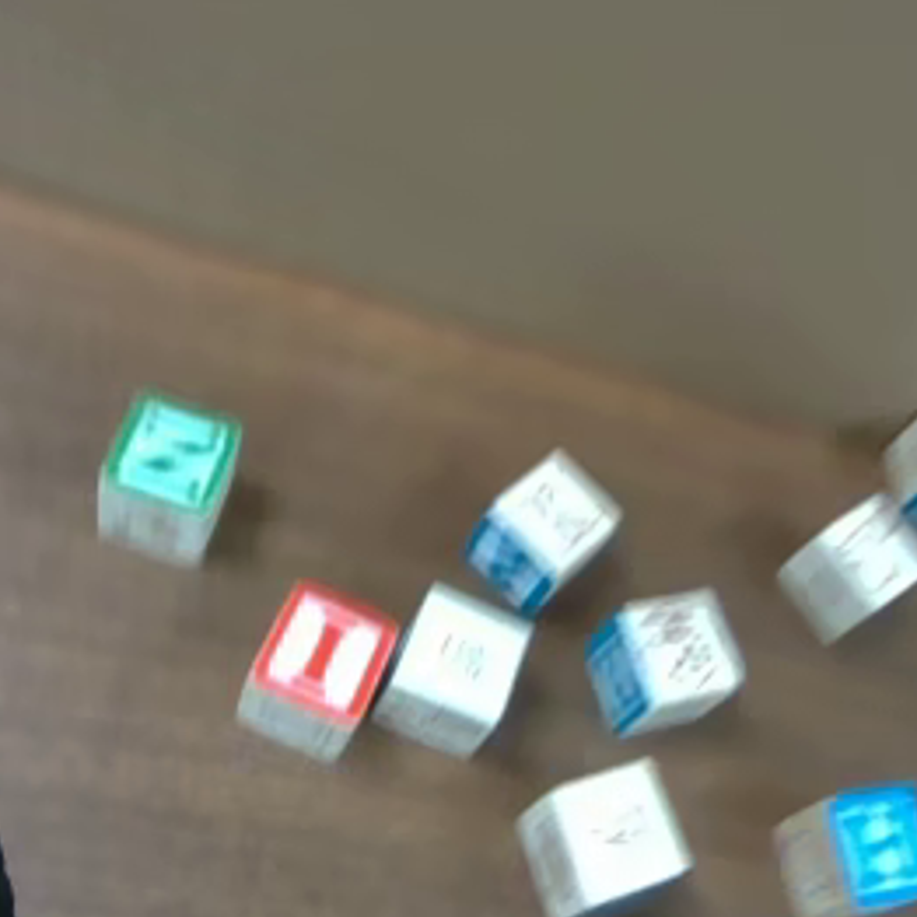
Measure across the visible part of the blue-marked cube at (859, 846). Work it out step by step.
Physical size ≈ 3.2 cm
Endpoints: (845, 791), (875, 910)
Size in pixels = √((875 − 845)² + (910 − 791)²) = 123 px
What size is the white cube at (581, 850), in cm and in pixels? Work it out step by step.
Physical size ≈ 4.1 cm
Endpoints: (529, 868), (672, 821)
Size in pixels = √((672 − 529)² + (868 − 821)²) = 151 px
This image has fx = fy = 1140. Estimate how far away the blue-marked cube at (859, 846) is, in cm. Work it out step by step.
Distance = focal length × physical size / size in pixels = 1140 × 3.2 / 123 = 29.7 cm
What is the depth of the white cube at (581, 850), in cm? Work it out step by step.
Distance = focal length × physical size / size in pixels = 1140 × 4.1 / 151 = 31.0 cm
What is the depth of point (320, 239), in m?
0.380
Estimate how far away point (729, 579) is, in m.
0.383
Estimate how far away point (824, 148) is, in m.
0.332
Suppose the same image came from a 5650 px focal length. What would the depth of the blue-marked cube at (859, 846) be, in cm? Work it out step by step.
Distance = focal length × physical size / size in pixels = 5650 × 3.2 / 123 = 147.0 cm
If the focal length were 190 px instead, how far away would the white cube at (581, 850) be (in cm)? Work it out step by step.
Distance = focal length × physical size / size in pixels = 190 × 4.1 / 151 = 5.2 cm
